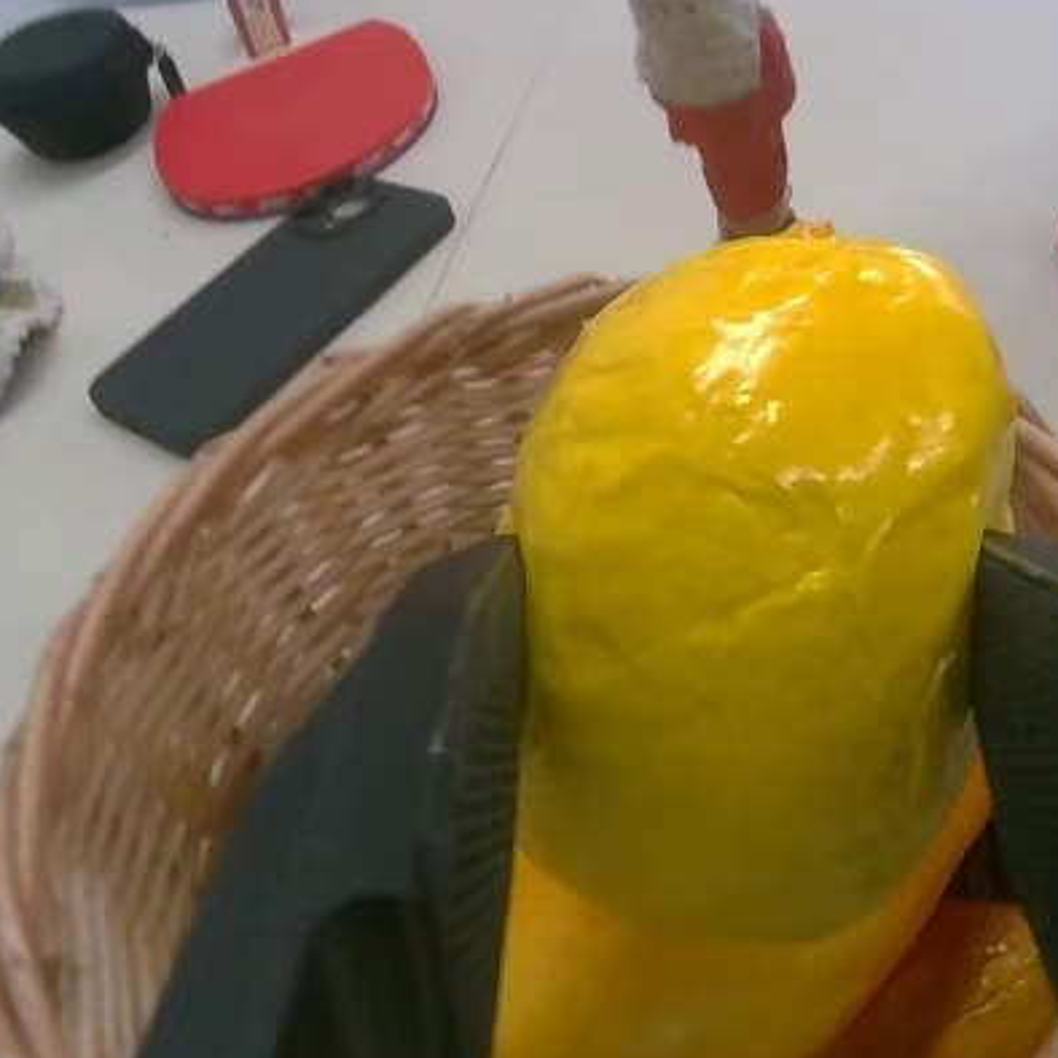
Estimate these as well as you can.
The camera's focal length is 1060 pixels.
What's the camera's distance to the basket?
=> approx. 22.5 centimetres
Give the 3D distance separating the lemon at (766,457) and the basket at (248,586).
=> approx. 16.6 centimetres
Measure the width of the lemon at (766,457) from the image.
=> approx. 3.9 centimetres
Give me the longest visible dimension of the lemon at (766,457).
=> approx. 7.0 centimetres
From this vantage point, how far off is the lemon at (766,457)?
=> approx. 8.7 centimetres
